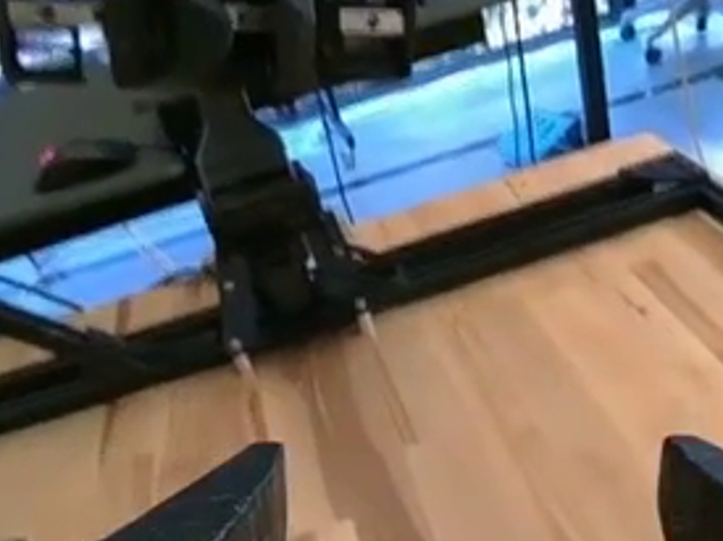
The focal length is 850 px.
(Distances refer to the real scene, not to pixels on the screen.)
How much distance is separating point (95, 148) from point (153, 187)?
0.316 feet

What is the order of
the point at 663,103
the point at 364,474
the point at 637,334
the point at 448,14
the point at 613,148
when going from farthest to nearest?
the point at 663,103, the point at 448,14, the point at 613,148, the point at 637,334, the point at 364,474

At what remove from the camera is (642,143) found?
850mm

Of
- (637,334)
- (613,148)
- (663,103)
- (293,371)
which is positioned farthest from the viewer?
(663,103)

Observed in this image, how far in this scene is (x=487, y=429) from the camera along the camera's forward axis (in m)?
0.564

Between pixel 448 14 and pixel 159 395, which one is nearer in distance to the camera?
pixel 159 395

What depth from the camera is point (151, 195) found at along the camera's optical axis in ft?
3.170

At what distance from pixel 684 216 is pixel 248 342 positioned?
39.0 cm

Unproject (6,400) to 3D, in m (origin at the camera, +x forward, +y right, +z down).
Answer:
(0.727, -0.301, 0.111)

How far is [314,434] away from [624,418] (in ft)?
0.705

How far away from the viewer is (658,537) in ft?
1.484

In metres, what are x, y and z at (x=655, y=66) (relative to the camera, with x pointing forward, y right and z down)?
(3.405, 1.174, -0.806)

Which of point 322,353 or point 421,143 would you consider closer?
point 322,353

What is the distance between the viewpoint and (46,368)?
0.739 meters

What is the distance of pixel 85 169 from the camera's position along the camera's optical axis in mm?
995

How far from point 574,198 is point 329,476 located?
0.370 metres

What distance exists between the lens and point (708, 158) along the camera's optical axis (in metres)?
2.677

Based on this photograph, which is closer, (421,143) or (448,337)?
(448,337)

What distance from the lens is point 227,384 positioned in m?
0.684

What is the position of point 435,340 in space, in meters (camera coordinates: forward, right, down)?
(0.668, 0.058, 0.056)

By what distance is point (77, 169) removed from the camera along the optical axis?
99.7 cm

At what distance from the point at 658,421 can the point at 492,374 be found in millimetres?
128

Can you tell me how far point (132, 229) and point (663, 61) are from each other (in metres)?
2.932
